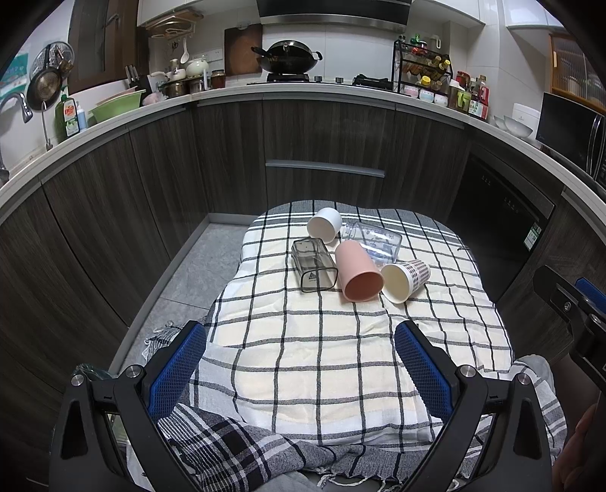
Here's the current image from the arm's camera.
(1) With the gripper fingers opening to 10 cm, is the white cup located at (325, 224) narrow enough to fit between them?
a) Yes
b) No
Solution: a
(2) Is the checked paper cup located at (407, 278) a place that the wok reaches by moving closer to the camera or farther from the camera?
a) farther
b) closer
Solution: b
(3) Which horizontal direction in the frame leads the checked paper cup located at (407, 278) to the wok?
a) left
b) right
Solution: a
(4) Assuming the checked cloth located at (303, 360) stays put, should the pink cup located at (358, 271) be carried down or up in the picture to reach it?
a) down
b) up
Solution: a
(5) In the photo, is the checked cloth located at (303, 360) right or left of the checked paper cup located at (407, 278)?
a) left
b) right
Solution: a
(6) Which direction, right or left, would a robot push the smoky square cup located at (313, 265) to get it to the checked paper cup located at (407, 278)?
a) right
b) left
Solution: a
